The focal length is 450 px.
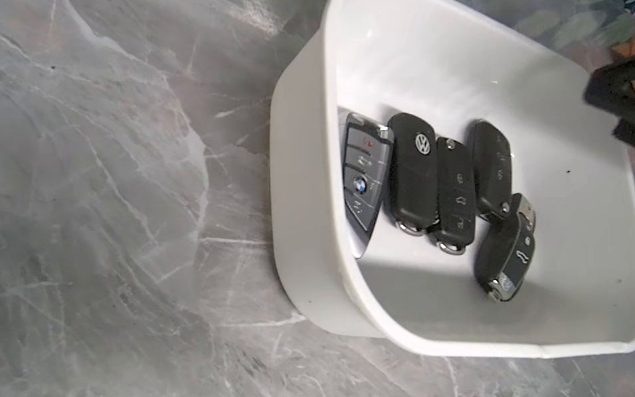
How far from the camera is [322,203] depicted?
18.2 centimetres

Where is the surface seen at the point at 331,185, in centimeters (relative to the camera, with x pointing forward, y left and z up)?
(17.6, -0.3, 0.4)

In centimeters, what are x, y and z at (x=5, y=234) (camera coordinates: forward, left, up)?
(15.3, 12.0, -1.3)

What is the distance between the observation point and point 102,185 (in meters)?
0.182

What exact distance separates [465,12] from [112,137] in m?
0.187

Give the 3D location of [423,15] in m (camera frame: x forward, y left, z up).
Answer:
(0.253, -0.050, 0.085)

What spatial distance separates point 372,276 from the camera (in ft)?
0.855

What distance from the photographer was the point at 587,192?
1.120 ft

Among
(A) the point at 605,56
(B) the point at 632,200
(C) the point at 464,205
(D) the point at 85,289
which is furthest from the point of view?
(A) the point at 605,56

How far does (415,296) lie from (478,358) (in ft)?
0.209

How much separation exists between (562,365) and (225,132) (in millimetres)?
294

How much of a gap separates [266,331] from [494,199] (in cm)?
18.1

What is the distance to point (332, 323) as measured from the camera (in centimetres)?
20.6

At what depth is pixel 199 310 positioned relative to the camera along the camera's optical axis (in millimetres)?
194

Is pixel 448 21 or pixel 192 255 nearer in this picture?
pixel 192 255

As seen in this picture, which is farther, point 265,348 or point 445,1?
point 445,1

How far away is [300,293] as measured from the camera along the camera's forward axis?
0.206 meters

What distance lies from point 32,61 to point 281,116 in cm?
11.4

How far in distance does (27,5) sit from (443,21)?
20.2cm

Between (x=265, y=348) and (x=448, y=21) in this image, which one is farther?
(x=448, y=21)

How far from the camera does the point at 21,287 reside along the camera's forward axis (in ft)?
0.497

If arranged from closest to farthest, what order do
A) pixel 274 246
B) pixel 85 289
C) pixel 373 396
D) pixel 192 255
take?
pixel 85 289
pixel 192 255
pixel 274 246
pixel 373 396

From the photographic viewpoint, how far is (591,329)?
300 millimetres
